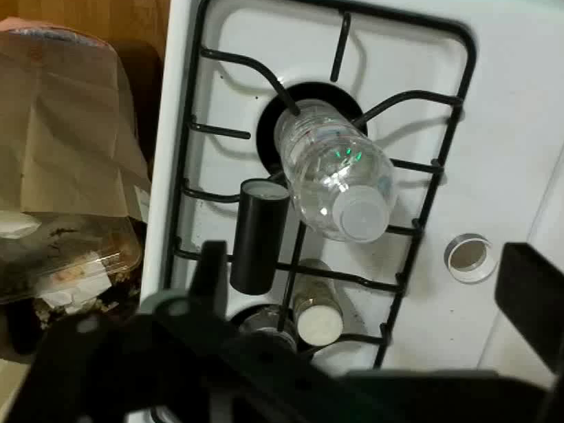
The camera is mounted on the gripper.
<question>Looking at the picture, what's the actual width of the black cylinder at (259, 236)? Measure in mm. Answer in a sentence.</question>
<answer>A grasp on the black cylinder at (259, 236) requires a jaw opening of about 38 millimeters.</answer>
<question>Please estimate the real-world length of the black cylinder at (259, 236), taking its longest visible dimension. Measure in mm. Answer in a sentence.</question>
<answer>Lengthwise, the black cylinder at (259, 236) comes in at around 100 millimeters.</answer>
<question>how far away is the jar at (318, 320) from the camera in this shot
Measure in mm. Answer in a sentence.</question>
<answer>In camera coordinates, the jar at (318, 320) has a depth of 428 millimeters.</answer>
